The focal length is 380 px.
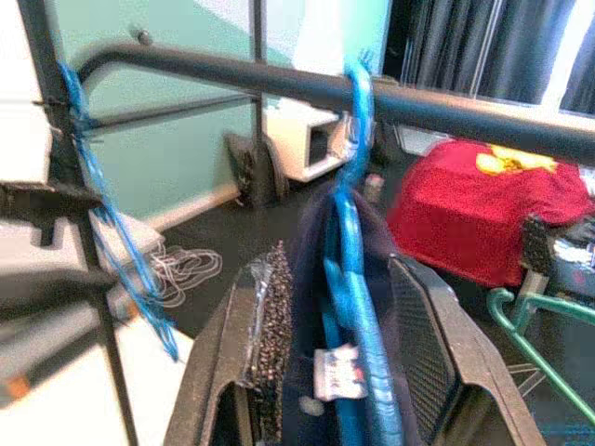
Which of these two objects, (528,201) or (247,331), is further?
(528,201)

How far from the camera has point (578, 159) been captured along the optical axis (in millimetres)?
167

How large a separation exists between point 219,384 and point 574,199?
1.35 meters

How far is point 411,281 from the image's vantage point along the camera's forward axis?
0.09 metres

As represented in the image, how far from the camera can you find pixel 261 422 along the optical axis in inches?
2.81

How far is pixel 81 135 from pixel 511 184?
1185 mm

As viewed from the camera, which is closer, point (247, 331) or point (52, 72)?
point (247, 331)

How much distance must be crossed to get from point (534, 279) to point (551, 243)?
245 millimetres

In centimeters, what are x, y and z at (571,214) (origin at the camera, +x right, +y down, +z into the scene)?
(77.6, -1.4, 105.7)

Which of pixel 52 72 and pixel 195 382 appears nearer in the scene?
pixel 195 382

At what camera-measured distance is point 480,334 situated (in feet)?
0.25

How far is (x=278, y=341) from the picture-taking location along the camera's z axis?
81 millimetres

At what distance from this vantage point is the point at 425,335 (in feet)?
0.27

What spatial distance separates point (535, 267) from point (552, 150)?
98.5 cm

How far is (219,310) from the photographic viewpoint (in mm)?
81

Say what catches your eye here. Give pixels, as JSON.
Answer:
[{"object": "blue hanger", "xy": [352, 232]}, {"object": "black rail", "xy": [279, 80]}]

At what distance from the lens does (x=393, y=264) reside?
0.352 feet

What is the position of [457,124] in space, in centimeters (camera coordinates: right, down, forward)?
(7.9, -4.7, 18.4)
